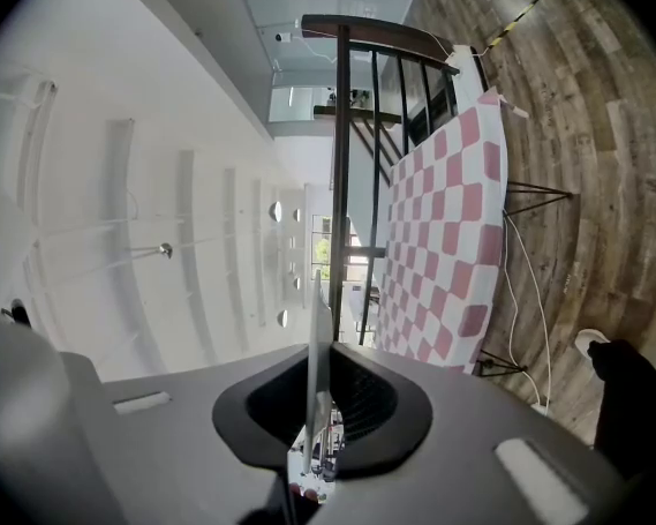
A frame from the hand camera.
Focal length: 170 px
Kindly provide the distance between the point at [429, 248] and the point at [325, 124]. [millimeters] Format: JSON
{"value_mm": 3582}
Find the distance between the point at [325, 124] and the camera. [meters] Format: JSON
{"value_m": 2.870}
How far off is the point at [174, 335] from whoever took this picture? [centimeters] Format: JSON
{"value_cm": 244.2}
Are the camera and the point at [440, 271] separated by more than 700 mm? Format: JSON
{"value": false}
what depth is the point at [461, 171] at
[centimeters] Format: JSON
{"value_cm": 33.0}
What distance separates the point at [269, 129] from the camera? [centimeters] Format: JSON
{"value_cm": 285.8}
